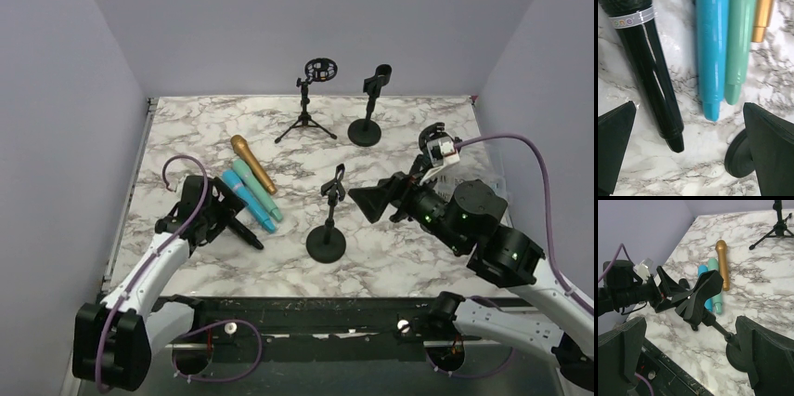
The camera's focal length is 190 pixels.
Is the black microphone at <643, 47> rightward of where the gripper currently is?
nope
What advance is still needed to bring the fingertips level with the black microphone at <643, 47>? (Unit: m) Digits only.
0.047
